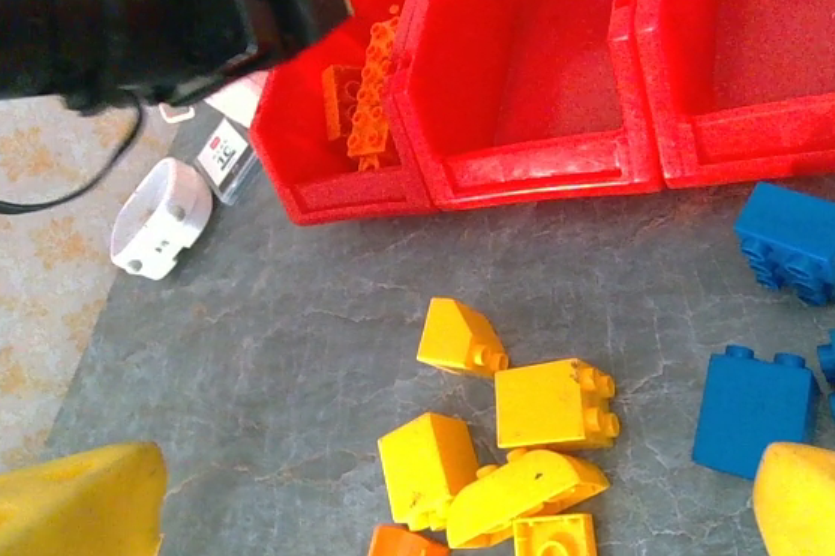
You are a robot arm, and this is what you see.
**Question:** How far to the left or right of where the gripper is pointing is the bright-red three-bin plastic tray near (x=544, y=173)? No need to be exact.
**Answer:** Right by 4 centimetres.

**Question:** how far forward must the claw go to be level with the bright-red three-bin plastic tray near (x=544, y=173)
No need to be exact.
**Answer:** 19 centimetres.

